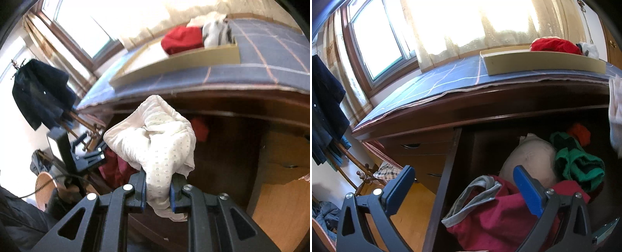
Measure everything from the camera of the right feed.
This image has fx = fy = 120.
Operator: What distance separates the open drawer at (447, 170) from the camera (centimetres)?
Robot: About 15.8 centimetres
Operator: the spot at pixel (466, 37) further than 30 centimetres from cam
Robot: Yes
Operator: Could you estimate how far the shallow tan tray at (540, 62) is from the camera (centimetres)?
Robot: About 13.9 centimetres
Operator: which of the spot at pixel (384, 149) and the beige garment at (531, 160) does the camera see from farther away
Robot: The spot at pixel (384, 149)
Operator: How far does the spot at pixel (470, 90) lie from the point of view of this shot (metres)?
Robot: About 0.150 metres
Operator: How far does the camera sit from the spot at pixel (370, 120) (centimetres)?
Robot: About 24.3 centimetres
